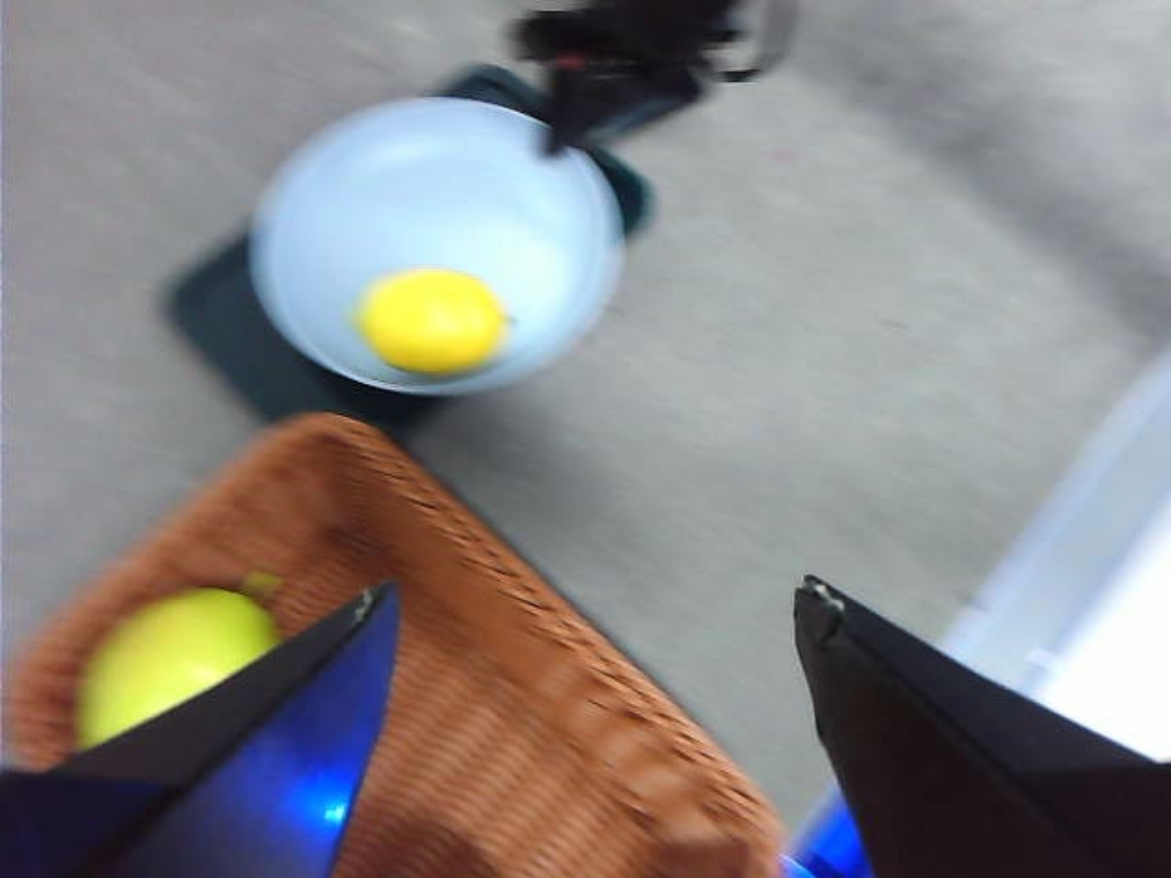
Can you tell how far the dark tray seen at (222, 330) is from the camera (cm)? 49.3 centimeters.
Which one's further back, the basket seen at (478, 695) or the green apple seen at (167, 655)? The basket.
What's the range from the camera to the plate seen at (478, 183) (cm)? 53.5 centimeters.
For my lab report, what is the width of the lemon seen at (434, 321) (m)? 0.055 meters.
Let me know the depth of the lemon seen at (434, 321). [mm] 430 millimeters.
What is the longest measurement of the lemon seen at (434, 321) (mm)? 83 millimeters.
